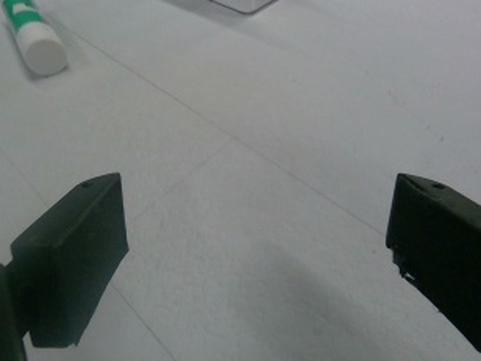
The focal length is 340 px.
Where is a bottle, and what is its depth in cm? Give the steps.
Location: (36, 38)
Endpoints: (16, 38), (46, 23)
Size in the image = √((46 - 16)² + (38 - 23)²) = 34 px
Actual size ≈ 2.1 cm
Depth = focal length · actual size / size in the image = 340 · 2.1 / 34 = 21.0 cm
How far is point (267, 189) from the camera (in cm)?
16.4
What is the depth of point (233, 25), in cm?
25.4
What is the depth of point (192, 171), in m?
0.17
